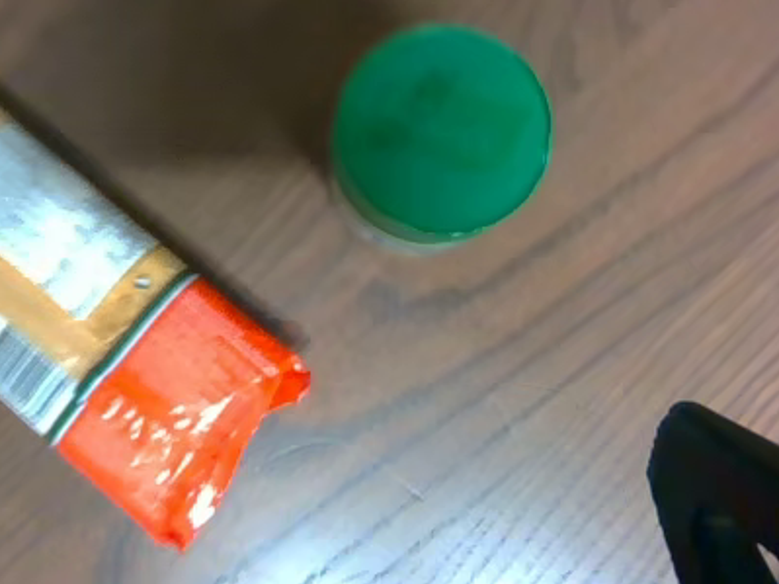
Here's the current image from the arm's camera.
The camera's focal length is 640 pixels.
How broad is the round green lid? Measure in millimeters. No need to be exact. 65 millimetres
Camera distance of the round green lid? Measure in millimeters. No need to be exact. 189 millimetres
